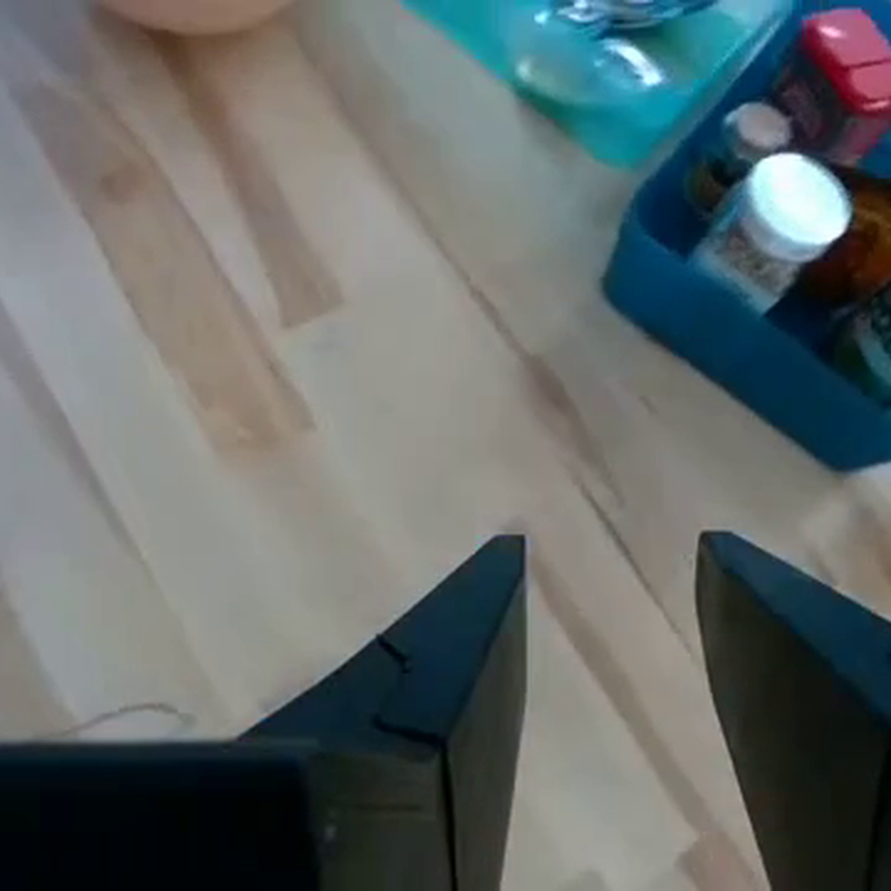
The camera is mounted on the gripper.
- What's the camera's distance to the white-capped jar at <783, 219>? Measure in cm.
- 32.7cm
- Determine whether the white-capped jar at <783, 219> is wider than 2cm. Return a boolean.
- true
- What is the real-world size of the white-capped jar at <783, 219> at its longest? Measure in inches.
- 2.4in
